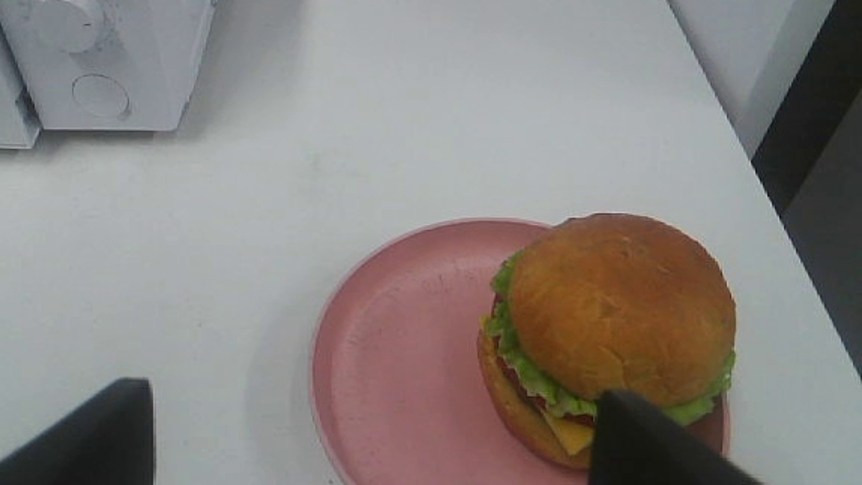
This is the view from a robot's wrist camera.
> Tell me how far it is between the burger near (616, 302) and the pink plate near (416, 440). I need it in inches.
About 5.1 in, straight-line.
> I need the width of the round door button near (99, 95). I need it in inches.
I'd estimate 1.4 in.
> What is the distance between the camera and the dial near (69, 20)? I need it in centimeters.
It's about 43.5 cm away.
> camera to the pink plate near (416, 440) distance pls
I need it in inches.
The pink plate near (416, 440) sits about 14.4 in away.
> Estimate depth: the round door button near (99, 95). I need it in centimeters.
The camera is 49.3 cm from the round door button near (99, 95).
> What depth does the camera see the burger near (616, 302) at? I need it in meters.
0.292 m.
